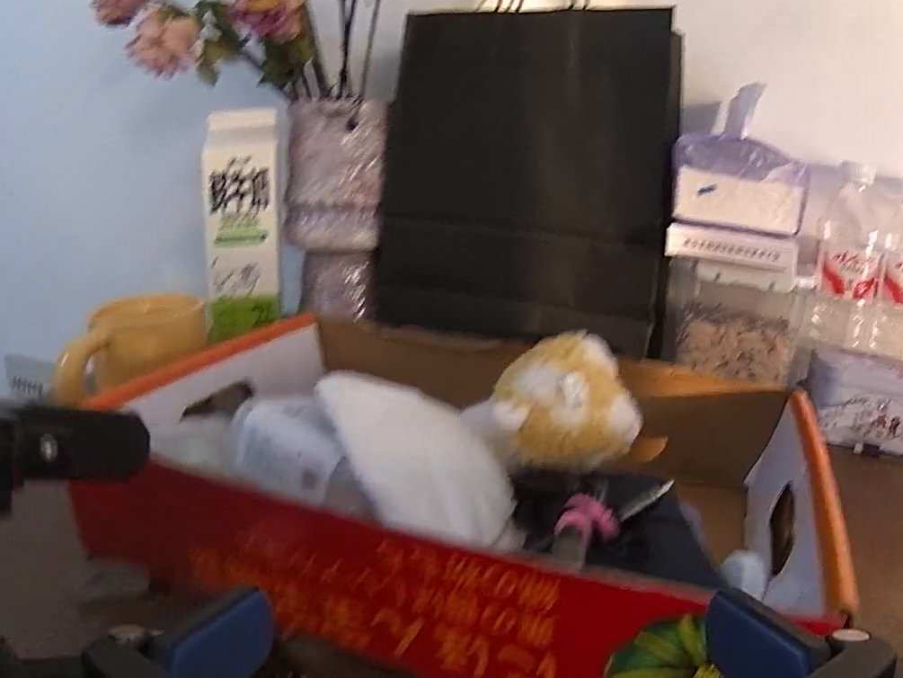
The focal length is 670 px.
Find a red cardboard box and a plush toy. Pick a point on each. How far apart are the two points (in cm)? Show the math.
Red cardboard box: at (521, 636), depth ≈ 20.5 cm
Plush toy: at (561, 408), depth ≈ 26.7 cm
Offset in the image plane ≈ 7.6 cm
Depth offset = 26.7 - 20.5 = 6.2 cm
Distance = √(offset in the image plane² + depth offset²) = √(7.6² + 6.2²) = 9.8 cm
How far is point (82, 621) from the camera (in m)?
0.243
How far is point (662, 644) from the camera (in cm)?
18.8
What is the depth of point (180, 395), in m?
0.339
